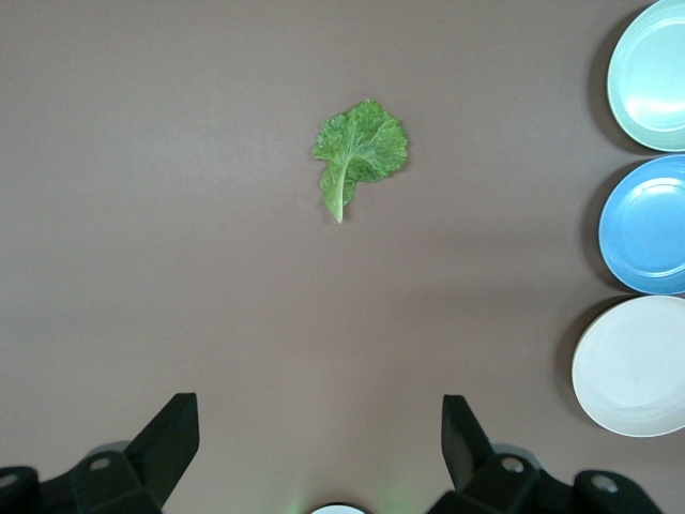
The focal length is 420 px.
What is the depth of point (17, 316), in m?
0.663
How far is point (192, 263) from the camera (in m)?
0.637
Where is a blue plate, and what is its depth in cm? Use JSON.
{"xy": [643, 214], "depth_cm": 58.6}
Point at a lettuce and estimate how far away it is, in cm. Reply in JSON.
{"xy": [362, 141], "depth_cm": 58.6}
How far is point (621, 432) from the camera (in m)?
0.630
